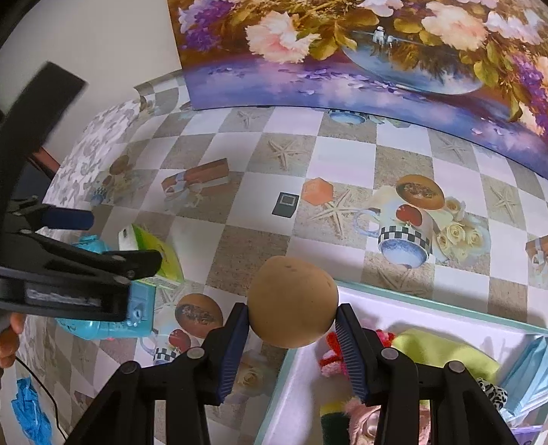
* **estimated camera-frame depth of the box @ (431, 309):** 13.8 cm
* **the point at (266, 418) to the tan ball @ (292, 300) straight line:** 10.0 cm
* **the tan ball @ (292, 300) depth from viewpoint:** 10.9 cm
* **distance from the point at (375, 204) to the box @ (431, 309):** 10.6 cm
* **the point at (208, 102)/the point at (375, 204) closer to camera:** The point at (375, 204)
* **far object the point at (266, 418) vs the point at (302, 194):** The point at (302, 194)
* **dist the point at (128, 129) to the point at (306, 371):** 49.5 cm
